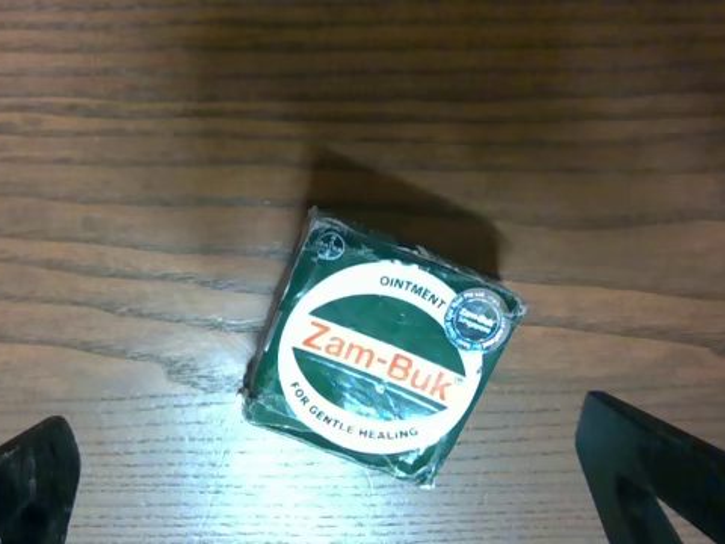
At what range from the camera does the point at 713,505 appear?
0.068 m

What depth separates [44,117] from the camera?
0.457 ft

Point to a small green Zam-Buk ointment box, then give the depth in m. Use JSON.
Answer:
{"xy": [382, 364], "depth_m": 0.137}

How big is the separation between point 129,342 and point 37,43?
0.313 ft

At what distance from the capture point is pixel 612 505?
90 millimetres

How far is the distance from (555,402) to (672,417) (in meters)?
0.040

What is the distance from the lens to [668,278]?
16.3 cm

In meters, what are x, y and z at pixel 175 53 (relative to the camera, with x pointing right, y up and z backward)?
(-0.055, 0.065, -0.139)

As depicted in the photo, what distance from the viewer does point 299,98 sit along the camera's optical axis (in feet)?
0.473

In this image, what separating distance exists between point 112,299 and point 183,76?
0.074 meters

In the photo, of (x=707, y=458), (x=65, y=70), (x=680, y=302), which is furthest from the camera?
(x=680, y=302)

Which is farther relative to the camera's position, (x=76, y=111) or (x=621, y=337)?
(x=621, y=337)

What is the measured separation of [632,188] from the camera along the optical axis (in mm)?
157

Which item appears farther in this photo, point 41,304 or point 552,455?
point 552,455

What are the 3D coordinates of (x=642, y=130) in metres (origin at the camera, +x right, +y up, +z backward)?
(0.083, 0.042, -0.154)

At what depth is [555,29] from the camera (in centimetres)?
14.6

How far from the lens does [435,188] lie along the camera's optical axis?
152 mm

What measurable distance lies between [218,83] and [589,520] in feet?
0.627
